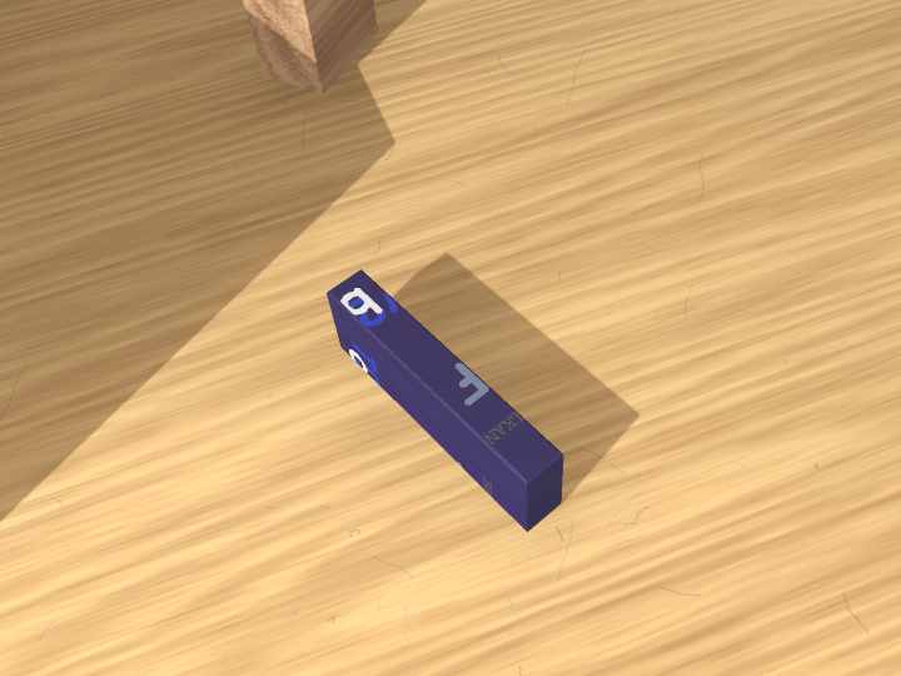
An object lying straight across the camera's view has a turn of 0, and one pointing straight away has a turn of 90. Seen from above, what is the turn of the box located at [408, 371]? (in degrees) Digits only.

50

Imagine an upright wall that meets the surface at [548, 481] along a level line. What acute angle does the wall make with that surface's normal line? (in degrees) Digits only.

90

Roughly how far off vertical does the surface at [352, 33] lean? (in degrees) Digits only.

0

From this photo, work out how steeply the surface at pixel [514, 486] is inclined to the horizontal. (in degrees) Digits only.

90

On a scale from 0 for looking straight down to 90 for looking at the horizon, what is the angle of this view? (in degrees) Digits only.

37

